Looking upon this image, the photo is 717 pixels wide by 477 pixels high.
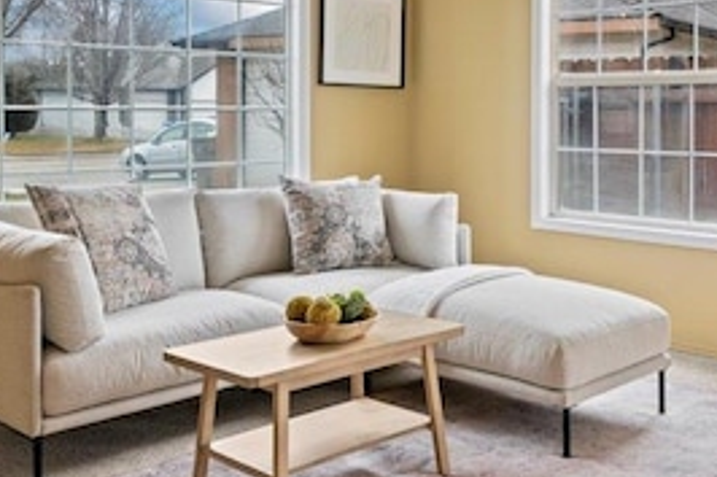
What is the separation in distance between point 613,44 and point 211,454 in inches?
116

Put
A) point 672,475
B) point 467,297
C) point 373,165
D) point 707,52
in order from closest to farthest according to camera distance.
point 672,475
point 467,297
point 707,52
point 373,165

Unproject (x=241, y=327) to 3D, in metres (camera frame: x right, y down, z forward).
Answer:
(-0.41, 0.31, 3.61)

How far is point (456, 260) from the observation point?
4460 millimetres

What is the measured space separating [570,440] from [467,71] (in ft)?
8.77

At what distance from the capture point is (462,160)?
17.8 feet

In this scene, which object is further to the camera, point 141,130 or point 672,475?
point 141,130

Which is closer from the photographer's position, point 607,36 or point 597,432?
point 597,432

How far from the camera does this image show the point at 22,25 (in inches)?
170

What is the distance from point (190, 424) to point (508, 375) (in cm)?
123

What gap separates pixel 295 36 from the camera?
5.16 metres

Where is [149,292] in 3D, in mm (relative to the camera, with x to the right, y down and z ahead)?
(-774, 189, 3758)

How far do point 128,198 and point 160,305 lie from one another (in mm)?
465

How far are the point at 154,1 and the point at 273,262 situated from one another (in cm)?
147

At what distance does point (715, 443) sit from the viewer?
3210mm

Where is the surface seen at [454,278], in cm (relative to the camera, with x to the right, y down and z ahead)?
(40, 16, 383)

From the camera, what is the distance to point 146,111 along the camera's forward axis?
4.75 metres

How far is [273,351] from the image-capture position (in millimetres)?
2939

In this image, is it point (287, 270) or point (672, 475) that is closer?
point (672, 475)

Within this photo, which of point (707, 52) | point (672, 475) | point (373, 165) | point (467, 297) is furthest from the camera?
point (373, 165)

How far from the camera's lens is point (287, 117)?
524cm

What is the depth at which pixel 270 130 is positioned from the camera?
17.1 feet

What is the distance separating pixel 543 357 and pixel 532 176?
79.9 inches
